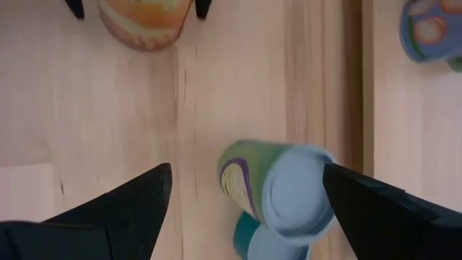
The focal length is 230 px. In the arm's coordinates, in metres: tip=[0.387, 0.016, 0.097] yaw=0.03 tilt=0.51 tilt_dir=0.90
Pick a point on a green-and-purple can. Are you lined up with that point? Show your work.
Green-and-purple can: pixel (278, 191)
Going straight down, the gripper lands at: (199, 153)
Offset right in the image ≈ 0.036 m
Offset up in the image ≈ -0.021 m
Image right, in the arm's axes = (cos(yaw), sin(yaw)) = (cos(0.03), sin(0.03)) = (1.000, 0.030)
Image up, in the arm's axes = (-sin(yaw), cos(yaw)) = (-0.030, 1.000)
Move = offset right × image right + offset up × image up = 0.036 × (1.000, 0.030) + (-0.021) × (-0.030, 1.000) = (0.037, -0.020) m
Target = tip + move = (0.387, 0.016) + (0.037, -0.020) = (0.424, -0.004) m
Distance to move = √(0.037² + (-0.020)²) = 0.042 m
Lined up (within 0.02 m)? 0.042 ≥ 0.02, so no
